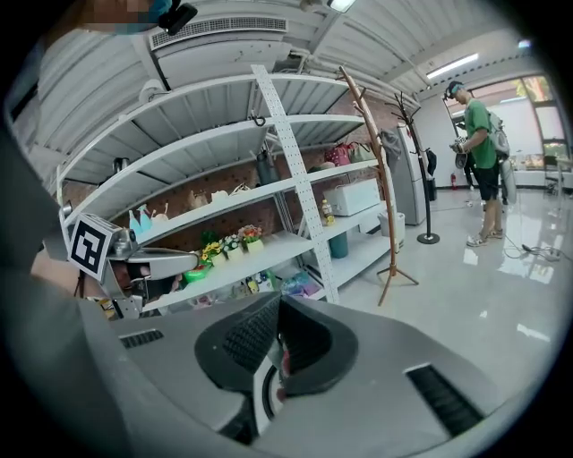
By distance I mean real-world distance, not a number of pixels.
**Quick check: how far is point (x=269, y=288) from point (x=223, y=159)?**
Around 1.184 m.

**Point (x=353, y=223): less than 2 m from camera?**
Yes.

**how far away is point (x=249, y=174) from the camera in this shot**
Around 1.324 m.

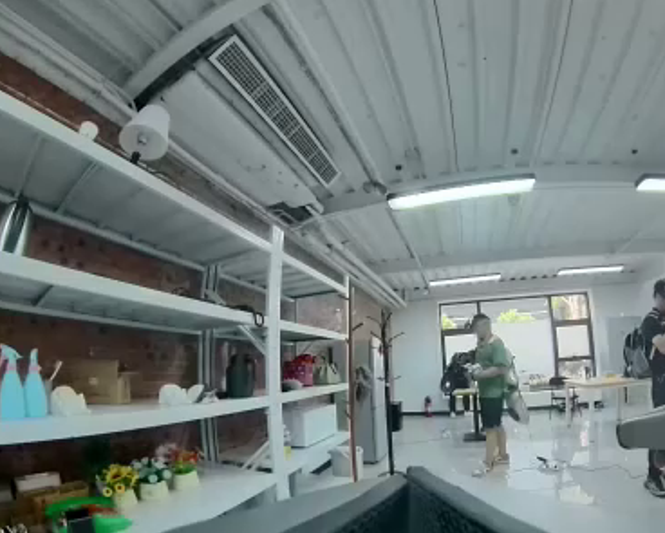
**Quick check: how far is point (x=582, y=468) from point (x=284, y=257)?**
Around 3.185 m.

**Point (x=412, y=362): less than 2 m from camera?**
No.

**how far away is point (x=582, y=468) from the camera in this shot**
Around 1.335 m.

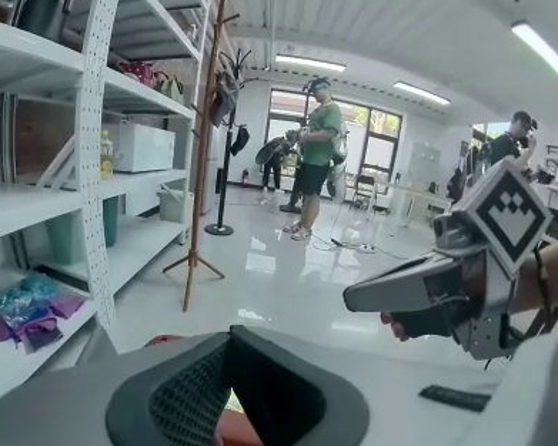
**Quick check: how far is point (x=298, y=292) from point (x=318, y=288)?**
Around 0.179 m.

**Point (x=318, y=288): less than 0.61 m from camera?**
No.

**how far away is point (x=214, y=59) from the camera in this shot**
Around 0.835 m.

